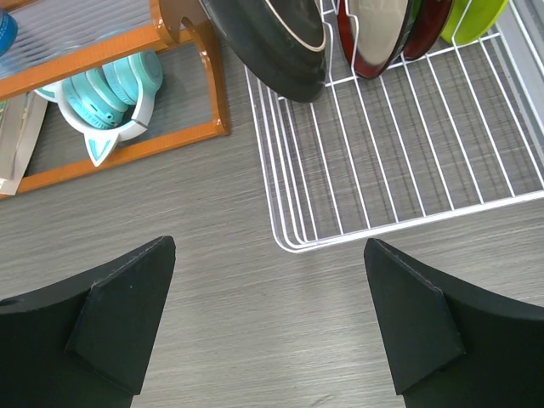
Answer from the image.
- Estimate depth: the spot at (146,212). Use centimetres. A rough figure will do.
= 46
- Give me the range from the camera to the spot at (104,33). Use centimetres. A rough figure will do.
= 44
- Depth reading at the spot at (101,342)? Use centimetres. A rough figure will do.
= 9
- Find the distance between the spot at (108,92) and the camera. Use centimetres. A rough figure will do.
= 43
